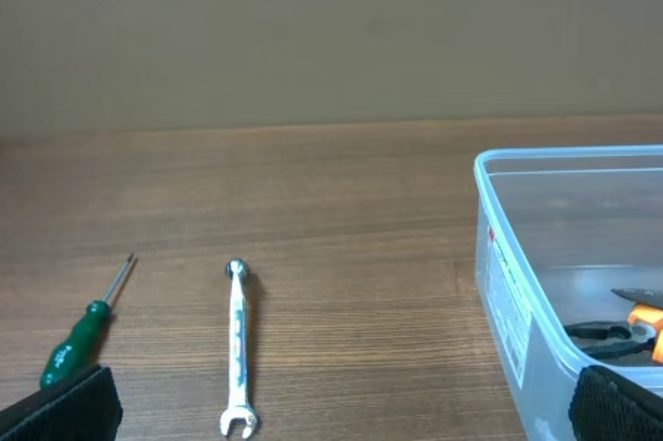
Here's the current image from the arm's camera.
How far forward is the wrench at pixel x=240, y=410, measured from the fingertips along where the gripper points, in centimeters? About 12.4 centimeters.
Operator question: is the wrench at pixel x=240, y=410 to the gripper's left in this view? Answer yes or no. Yes.
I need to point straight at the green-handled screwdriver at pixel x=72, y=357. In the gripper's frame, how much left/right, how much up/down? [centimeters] 17.1 centimeters left, then 13.5 centimeters down.
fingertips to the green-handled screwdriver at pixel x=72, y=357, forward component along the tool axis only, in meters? About 0.157 meters.
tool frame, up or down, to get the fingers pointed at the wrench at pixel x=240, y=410 Down.
